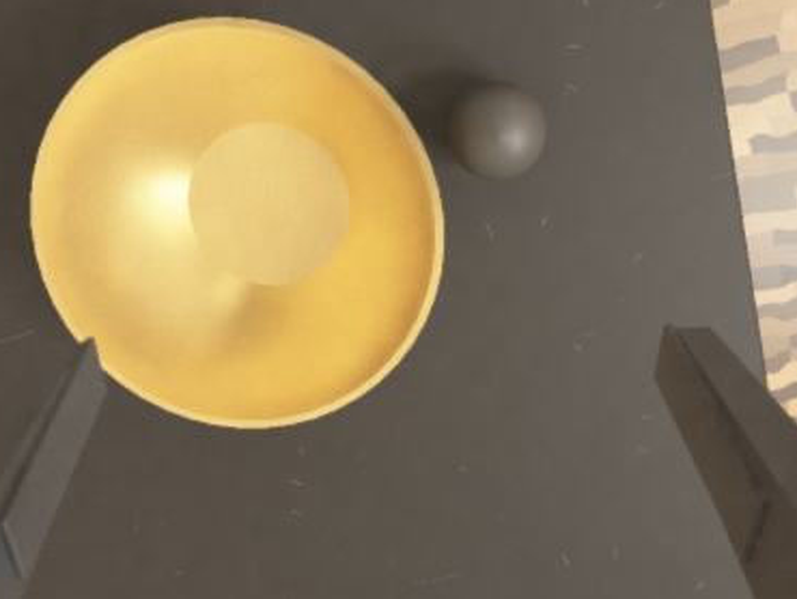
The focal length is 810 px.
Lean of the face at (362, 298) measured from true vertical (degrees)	41
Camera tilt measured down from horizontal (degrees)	71
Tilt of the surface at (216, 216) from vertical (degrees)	90
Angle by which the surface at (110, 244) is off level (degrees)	54
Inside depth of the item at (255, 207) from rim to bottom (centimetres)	5.8
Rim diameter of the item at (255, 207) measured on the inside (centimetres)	15.3
